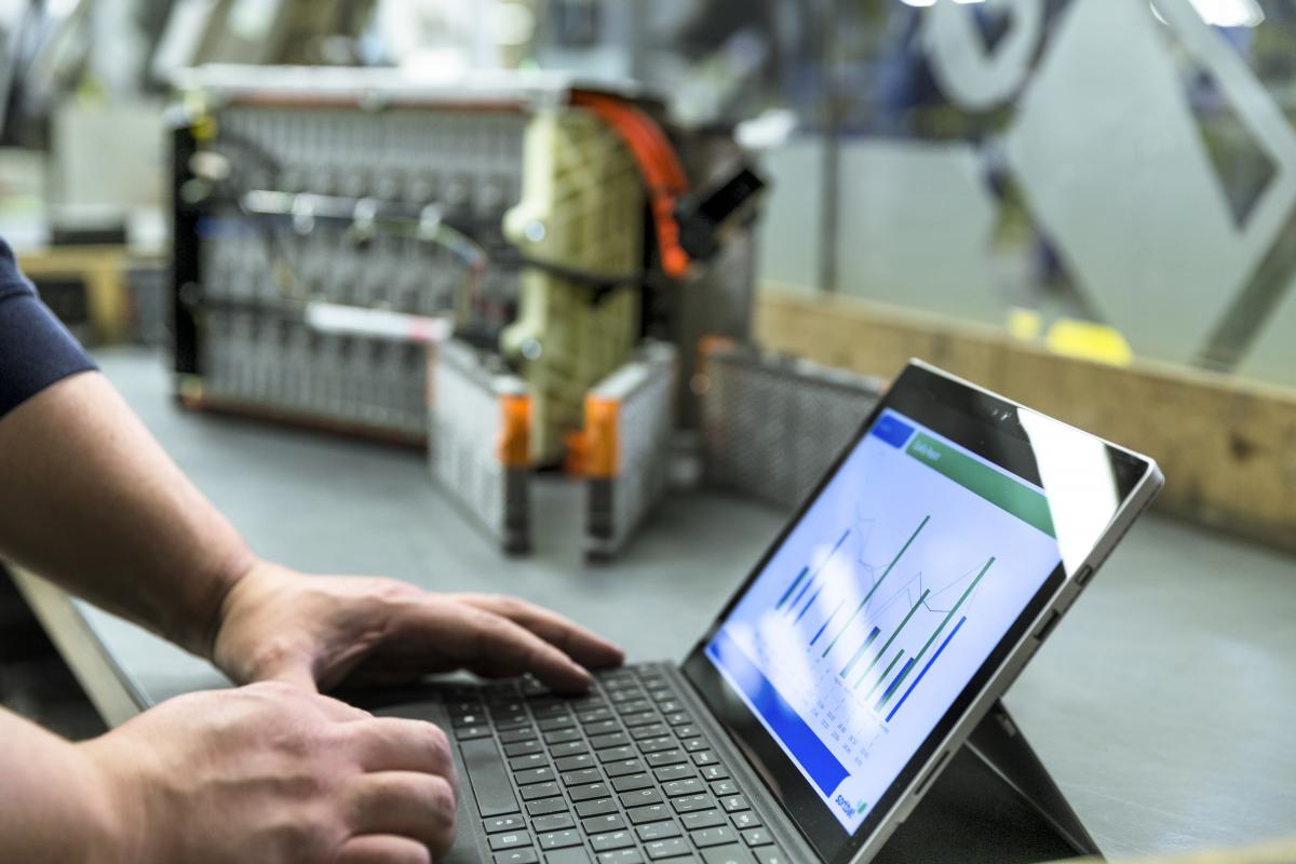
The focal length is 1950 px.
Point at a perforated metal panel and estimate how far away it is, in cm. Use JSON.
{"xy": [775, 420], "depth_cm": 163.4}
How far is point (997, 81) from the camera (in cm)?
194.0
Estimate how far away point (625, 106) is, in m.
1.711
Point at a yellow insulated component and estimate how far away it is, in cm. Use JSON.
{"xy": [578, 239], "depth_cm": 170.0}
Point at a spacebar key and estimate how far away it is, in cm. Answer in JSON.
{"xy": [487, 778], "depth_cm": 107.8}
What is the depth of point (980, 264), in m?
1.984
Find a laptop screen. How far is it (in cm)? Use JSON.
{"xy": [886, 608], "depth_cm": 105.3}
